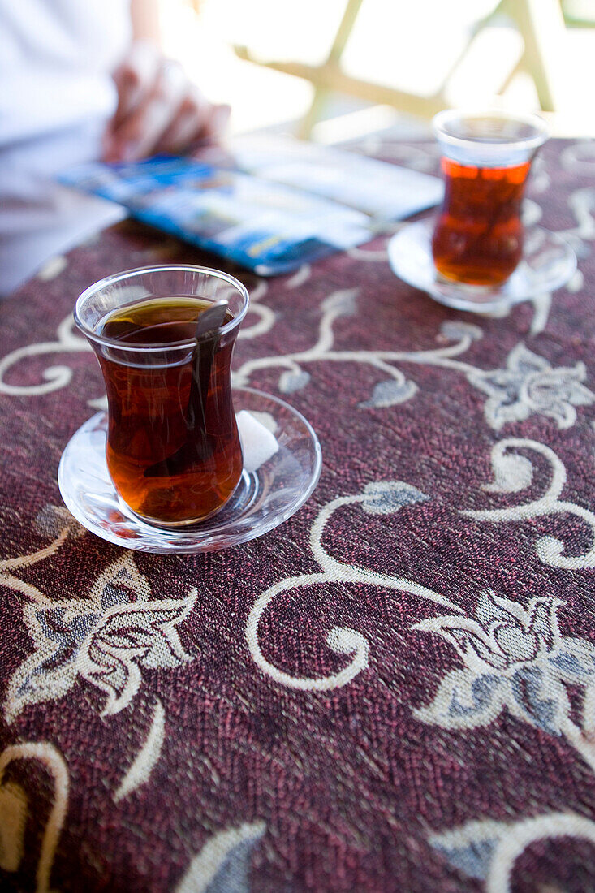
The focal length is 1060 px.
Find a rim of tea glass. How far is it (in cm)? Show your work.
Position in the image: (154, 270)
Endpoints: (74, 315), (247, 292)
Apparent size = √((247 − 74)² + (315 − 292)²) = 175 px
Actual size ≈ 6.2 cm
Depth = focal length × actual size / apparent size = 1060 × 6.2 / 175 = 37.6 cm
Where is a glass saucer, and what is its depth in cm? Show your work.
Position in the image: (237, 515)
Endpoints: (67, 503), (321, 463)
Apparent size = √((321 − 67)² + (503 − 463)²) = 257 px
Actual size ≈ 9.5 cm
Depth = focal length × actual size / apparent size = 1060 × 9.5 / 257 = 39.2 cm
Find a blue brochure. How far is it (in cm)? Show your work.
Position in the image: (264, 199)
Endpoints: (60, 178), (435, 202)
Apparent size = √((435 − 60)² + (202 − 178)²) = 376 px
Actual size ≈ 20.9 cm
Depth = focal length × actual size / apparent size = 1060 × 20.9 / 376 = 58.9 cm
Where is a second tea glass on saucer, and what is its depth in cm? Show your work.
Position in the image: (483, 217)
Endpoints: (476, 309), (490, 113)
Apparent size = √((490 − 476)² + (309 − 113)²) = 196 px
Actual size ≈ 9.4 cm
Depth = focal length × actual size / apparent size = 1060 × 9.4 / 196 = 50.8 cm
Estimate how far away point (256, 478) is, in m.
0.401
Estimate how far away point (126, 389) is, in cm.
36.7
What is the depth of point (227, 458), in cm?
38.4
